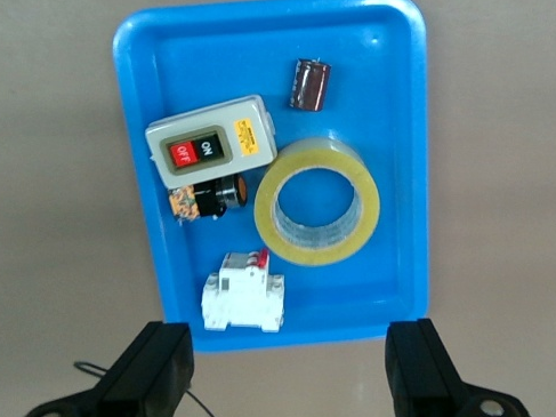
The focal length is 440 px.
Q: Could you tell me how far to the left or right the tray at pixel column 383, row 70 is from the fingers (cm)? Use signs: + is right.
A: 7.0
Q: The tape at pixel column 371, row 206 sits on which side of the fingers, left or right?
A: right
Q: From the tips of the fingers, how far forward along the approach axis is the tape at pixel column 371, row 206 (cm)?
A: 23.2
Q: How far ahead, along the approach direction, is the tray at pixel column 383, row 70 from the gripper fingers (cm)?
A: 25.6
Q: To center the gripper's aim on the tray at pixel column 383, row 70, which vertical direction in the camera picture?
A: up
